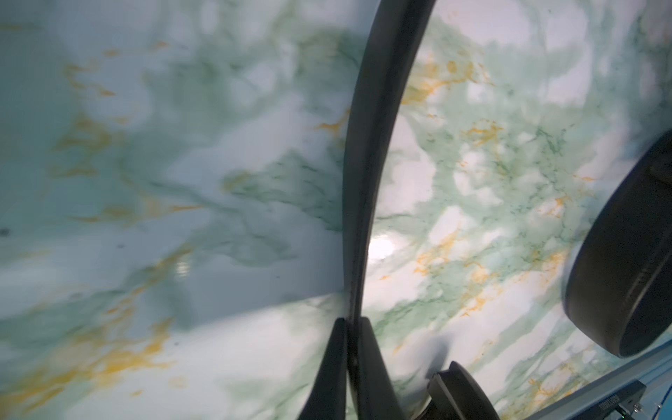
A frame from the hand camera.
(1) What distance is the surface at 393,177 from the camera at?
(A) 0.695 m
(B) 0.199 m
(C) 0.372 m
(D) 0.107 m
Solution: (D) 0.107 m
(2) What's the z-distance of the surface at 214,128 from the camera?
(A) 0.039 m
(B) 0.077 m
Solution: (B) 0.077 m
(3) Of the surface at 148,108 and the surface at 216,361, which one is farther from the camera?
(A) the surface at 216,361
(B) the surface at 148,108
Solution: (A) the surface at 216,361
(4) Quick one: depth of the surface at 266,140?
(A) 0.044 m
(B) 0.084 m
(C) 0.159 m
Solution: (B) 0.084 m
